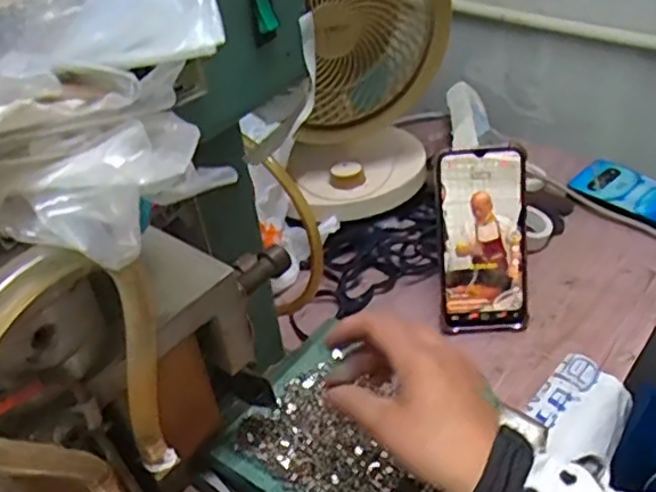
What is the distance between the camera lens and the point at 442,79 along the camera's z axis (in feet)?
3.771

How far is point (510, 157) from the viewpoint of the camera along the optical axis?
577mm

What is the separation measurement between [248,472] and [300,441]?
4.0 centimetres

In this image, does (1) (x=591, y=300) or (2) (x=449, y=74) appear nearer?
(1) (x=591, y=300)

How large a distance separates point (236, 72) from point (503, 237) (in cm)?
35.9

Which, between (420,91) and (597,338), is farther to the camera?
(420,91)

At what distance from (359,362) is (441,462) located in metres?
0.087

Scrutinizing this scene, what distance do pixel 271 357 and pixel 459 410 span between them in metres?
0.202

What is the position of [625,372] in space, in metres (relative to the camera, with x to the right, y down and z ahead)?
(0.258, 0.110, 0.576)

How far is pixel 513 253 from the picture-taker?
0.601m

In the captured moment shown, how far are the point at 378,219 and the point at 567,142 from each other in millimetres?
498

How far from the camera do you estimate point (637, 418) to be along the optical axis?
3.280 ft

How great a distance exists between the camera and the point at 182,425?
0.238 m

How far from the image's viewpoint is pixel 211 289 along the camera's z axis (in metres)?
0.225

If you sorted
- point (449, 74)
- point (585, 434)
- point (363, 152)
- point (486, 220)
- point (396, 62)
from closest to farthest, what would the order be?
point (585, 434)
point (486, 220)
point (396, 62)
point (363, 152)
point (449, 74)

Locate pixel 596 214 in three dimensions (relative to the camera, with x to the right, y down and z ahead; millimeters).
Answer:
(296, -35, 735)

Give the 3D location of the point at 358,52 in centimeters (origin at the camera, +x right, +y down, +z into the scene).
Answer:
(2.9, -18.3, 63.9)

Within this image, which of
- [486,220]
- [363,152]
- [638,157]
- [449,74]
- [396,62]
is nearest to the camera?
[486,220]

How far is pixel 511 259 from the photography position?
602 millimetres

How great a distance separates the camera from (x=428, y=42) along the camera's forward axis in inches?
25.59

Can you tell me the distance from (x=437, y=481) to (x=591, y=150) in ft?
2.770

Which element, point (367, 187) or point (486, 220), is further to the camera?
point (367, 187)

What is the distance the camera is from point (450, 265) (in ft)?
1.994
